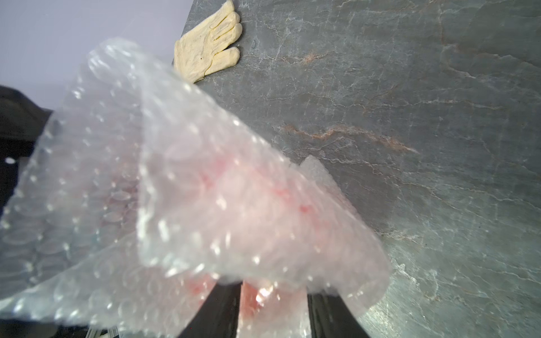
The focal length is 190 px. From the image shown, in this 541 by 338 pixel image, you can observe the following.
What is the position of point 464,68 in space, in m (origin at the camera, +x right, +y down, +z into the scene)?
(0.186, -0.087, 0.183)

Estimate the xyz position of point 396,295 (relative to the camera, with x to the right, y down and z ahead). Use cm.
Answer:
(13.0, 12.8, 19.8)

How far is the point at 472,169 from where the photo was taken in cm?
17.4

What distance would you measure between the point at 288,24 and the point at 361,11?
112 mm

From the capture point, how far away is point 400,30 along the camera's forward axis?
0.22 meters

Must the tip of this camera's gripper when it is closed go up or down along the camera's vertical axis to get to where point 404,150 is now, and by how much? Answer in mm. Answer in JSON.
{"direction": "up", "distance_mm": 65}

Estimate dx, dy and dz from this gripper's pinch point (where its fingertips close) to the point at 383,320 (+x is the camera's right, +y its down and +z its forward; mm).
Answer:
(118, 105, 108)

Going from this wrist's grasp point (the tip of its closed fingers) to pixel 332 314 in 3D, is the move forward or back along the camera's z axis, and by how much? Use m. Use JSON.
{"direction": "back", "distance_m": 0.033}

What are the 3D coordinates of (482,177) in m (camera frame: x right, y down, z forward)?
(0.190, 0.012, 0.170)

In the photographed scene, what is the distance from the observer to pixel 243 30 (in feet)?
1.20

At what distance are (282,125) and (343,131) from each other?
0.308 feet

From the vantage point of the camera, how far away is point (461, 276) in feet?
0.57

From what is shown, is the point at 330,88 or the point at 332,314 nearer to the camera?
the point at 332,314

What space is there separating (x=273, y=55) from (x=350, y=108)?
162 millimetres

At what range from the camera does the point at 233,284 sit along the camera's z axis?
7.6cm

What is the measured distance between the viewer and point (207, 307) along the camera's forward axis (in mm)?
64

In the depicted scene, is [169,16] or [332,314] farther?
[169,16]

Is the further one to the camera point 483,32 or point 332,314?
point 483,32

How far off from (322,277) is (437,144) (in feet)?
0.66

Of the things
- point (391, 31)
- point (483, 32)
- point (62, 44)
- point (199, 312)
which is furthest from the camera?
point (62, 44)

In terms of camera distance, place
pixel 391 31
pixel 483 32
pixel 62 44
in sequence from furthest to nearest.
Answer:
pixel 62 44
pixel 391 31
pixel 483 32

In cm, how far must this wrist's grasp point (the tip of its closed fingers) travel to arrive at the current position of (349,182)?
17.1

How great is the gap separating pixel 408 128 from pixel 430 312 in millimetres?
172

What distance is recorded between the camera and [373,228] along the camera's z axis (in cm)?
21.5

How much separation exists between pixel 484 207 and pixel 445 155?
5.1cm

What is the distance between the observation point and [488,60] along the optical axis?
0.572ft

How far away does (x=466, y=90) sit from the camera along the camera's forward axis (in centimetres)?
18.1
